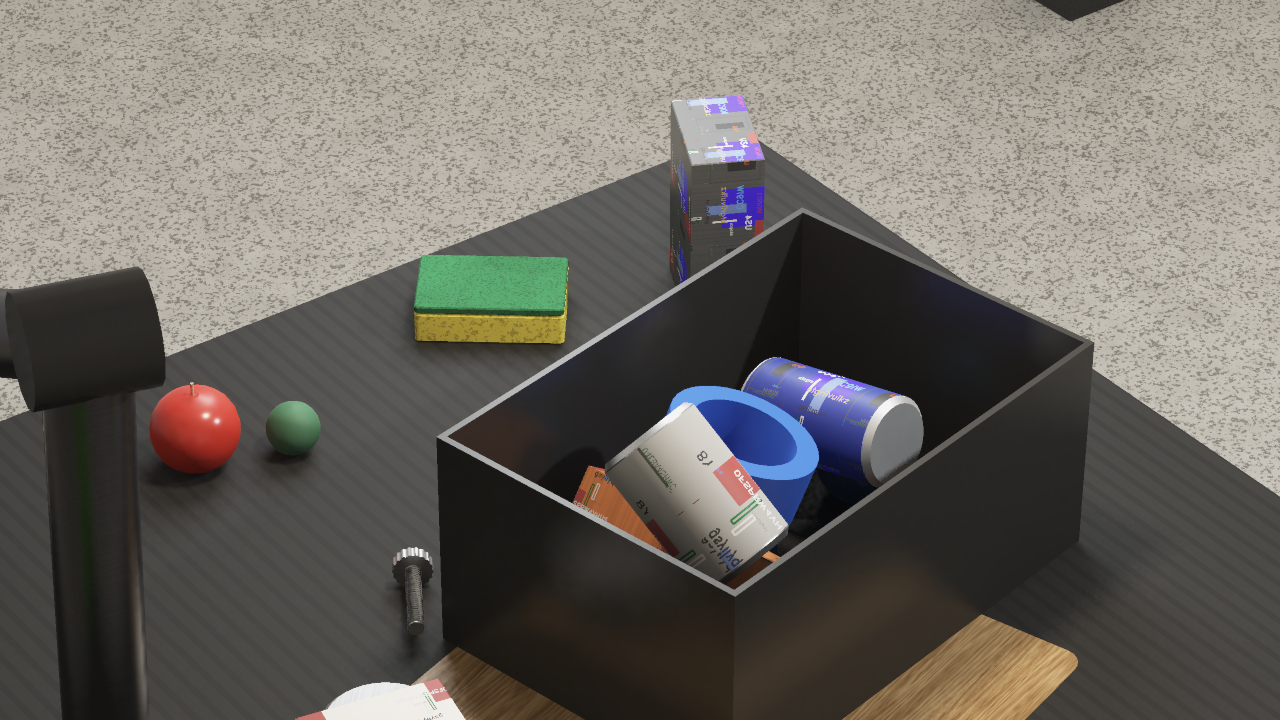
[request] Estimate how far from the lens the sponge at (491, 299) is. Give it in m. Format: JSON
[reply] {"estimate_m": 3.11}
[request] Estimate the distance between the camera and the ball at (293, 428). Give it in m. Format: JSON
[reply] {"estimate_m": 2.97}
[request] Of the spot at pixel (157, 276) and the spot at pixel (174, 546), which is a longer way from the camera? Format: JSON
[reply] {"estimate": "spot at pixel (157, 276)"}
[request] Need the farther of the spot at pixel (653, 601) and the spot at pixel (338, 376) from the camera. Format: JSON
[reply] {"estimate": "spot at pixel (338, 376)"}
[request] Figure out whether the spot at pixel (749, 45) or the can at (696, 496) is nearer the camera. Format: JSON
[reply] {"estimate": "can at (696, 496)"}
